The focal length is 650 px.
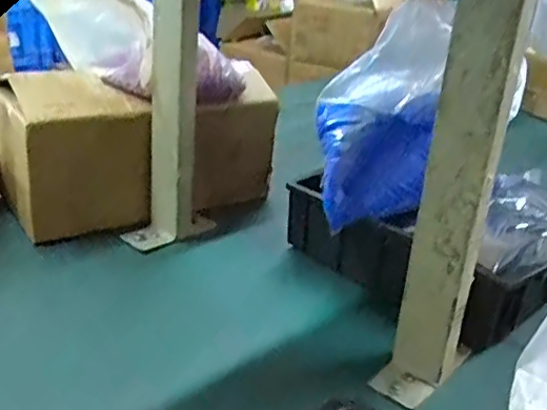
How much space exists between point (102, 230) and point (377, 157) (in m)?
0.332

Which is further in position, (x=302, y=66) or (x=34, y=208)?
(x=302, y=66)

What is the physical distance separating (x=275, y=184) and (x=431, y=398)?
0.434m

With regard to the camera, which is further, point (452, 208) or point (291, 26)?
point (291, 26)

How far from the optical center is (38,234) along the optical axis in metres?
0.751

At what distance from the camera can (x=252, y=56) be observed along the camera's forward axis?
211.1 cm

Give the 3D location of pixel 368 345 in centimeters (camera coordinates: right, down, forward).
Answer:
(8.9, 13.1, 60.5)

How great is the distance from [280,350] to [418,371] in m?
0.140

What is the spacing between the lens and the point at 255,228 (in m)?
0.833

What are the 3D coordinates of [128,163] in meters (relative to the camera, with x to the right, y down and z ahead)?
(-0.167, -0.048, 0.753)

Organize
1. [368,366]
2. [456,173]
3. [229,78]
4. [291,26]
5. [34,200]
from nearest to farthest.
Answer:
[456,173], [368,366], [34,200], [229,78], [291,26]

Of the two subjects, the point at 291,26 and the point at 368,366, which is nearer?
the point at 368,366

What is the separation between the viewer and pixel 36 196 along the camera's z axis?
0.730 meters

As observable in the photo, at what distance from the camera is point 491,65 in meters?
0.467

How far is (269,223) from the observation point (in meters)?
0.836

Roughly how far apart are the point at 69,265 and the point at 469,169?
45.2 centimetres

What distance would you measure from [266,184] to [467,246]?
43.0cm

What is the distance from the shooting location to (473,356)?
2.058ft

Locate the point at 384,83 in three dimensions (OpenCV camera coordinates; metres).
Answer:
(0.140, -0.154, 0.822)

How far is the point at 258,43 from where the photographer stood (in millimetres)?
2106

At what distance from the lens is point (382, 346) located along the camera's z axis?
61.2 centimetres

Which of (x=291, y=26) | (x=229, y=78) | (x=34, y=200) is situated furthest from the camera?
(x=291, y=26)

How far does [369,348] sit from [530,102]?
1155 mm
